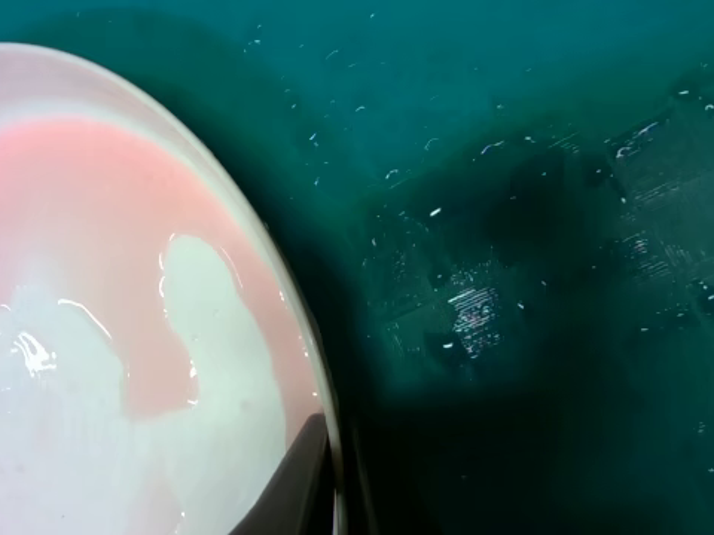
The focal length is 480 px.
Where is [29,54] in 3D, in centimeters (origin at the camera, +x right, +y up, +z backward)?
(-8.0, 5.2, -11.3)

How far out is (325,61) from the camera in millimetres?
100

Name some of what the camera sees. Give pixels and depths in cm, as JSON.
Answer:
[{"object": "wet white plate", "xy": [76, 341], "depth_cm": 12.2}]

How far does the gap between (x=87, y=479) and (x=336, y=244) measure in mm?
92

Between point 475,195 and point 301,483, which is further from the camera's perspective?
point 475,195

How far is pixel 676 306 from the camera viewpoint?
8.1 centimetres

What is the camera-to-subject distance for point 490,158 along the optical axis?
9.0 centimetres

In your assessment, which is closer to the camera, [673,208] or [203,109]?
[673,208]

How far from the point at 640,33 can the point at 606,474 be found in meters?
0.08

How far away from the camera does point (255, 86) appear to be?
105 mm

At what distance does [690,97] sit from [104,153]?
0.400 ft

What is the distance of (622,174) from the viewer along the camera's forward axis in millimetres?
83

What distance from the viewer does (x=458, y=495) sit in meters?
0.09

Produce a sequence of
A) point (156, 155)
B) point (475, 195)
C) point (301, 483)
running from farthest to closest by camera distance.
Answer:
point (156, 155)
point (475, 195)
point (301, 483)

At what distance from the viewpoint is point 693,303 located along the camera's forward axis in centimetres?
8.1

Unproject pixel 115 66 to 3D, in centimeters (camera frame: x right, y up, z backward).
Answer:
(-6.0, 5.0, -11.7)

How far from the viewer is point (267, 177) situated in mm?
105

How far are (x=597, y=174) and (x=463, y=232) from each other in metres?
0.03
